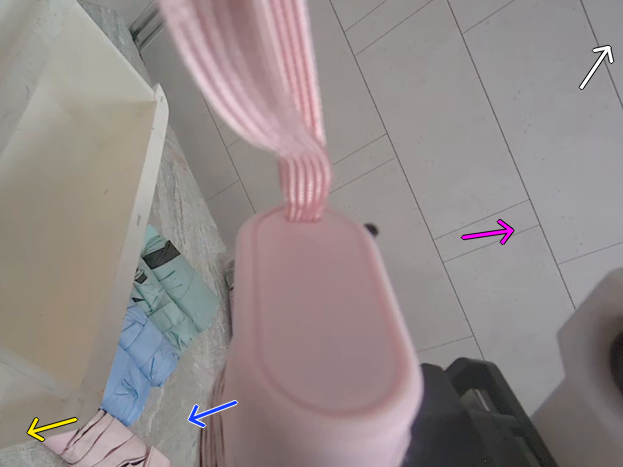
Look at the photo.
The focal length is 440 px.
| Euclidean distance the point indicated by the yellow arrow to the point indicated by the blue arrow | 0.399 m |
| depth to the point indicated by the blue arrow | 0.546 m |
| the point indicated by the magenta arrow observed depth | 0.754 m |
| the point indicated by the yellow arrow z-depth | 0.175 m |
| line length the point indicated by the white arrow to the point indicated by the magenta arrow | 0.230 m |
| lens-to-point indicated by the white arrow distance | 0.698 m |
